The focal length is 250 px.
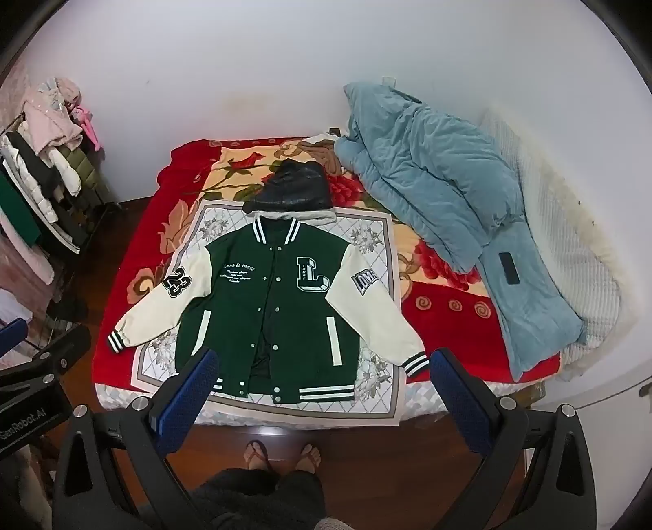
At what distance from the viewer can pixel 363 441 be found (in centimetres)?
96.9

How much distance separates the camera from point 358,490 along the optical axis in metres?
0.829

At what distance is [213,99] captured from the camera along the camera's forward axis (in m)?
1.085

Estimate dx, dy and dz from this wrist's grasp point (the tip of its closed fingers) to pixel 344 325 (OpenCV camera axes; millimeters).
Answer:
(47, 112, 636)

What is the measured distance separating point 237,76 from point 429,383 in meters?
1.667

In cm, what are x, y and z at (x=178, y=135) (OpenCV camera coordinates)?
(-96.5, -90.9, 122.6)

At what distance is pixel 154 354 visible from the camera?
25.04 inches

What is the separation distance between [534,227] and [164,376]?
1653 mm

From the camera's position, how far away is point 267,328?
2.415 feet

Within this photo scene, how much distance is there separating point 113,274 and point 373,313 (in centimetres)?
167.6

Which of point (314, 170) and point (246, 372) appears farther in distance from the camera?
point (314, 170)

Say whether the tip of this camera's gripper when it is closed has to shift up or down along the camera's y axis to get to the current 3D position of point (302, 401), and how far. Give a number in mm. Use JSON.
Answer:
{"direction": "down", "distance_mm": 309}

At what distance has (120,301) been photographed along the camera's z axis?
71.2 cm

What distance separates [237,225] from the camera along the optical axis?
949mm

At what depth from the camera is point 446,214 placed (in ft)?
2.960

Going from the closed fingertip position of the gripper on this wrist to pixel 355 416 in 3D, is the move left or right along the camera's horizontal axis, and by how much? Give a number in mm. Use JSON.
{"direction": "right", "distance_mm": 77}

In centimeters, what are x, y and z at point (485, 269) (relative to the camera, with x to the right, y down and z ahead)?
(66.7, -3.4, 93.1)

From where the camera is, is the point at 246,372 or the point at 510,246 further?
the point at 510,246

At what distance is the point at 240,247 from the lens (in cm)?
88.1

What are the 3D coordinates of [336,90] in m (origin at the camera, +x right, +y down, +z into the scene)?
(0.043, -1.040, 1.134)

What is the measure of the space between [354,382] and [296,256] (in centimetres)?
46.7

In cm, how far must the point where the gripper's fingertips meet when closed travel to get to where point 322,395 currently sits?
59.7

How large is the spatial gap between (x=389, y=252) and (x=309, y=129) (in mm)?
958

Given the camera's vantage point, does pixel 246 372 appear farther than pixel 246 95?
No

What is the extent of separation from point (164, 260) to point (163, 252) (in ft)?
0.147
